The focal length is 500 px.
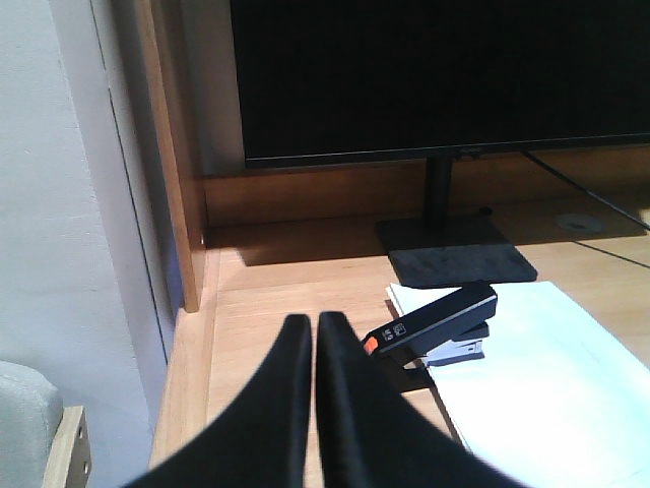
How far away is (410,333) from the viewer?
17.77 inches

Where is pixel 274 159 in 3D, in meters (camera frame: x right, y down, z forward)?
(-0.037, -0.075, 0.568)

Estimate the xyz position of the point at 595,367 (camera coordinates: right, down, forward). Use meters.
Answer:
(0.274, 0.134, 0.480)

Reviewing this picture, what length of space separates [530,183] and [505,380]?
0.43 m

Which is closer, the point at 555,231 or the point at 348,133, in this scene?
the point at 348,133

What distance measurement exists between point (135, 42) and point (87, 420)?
1.545 ft

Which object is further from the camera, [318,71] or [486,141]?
[486,141]

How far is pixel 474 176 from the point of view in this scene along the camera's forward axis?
786 mm

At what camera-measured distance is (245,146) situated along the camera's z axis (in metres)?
0.56

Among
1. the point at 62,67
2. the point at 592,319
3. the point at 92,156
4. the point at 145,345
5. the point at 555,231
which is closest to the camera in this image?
the point at 62,67

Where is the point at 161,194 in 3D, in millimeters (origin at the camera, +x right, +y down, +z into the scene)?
(-199, -43, 693)

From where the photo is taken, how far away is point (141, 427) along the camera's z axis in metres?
0.64

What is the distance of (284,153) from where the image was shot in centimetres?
56.6

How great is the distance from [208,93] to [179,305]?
0.31 meters

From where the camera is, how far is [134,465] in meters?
0.66

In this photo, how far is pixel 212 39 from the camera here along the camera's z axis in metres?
0.68

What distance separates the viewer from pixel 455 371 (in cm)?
47.6

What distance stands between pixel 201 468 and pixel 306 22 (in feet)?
1.67

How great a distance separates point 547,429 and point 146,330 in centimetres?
45.4

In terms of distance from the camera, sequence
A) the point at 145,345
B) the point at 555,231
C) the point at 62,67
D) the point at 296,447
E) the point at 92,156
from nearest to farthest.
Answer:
the point at 296,447
the point at 62,67
the point at 92,156
the point at 145,345
the point at 555,231

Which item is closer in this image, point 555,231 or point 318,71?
point 318,71

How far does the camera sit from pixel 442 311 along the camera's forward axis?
45.9 centimetres

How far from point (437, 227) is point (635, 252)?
0.842 ft
